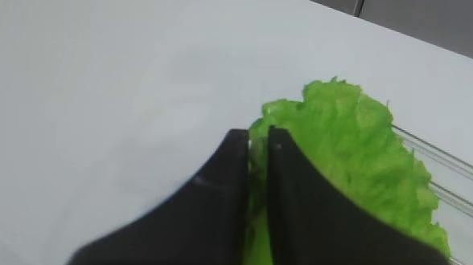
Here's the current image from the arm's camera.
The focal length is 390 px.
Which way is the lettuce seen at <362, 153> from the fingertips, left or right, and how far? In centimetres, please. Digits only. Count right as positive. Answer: 4.0
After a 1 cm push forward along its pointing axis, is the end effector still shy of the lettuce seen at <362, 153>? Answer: Yep
